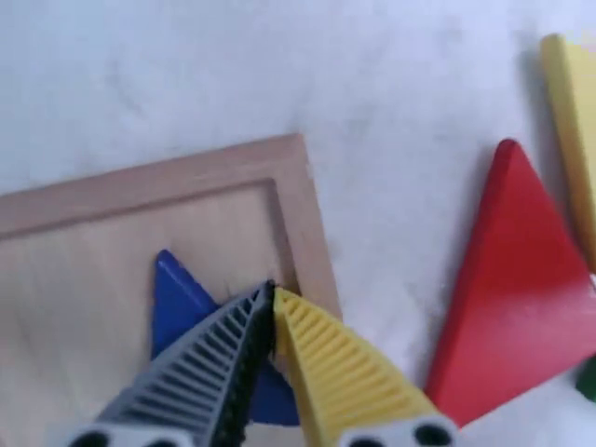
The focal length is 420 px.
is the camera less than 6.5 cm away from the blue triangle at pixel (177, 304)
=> no
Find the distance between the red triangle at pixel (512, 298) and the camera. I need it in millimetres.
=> 117
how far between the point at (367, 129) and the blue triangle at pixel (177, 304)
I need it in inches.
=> 2.8
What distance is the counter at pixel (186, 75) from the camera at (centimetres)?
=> 11.3
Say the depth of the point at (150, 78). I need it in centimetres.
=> 11.2
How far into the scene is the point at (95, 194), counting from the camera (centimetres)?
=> 11.2
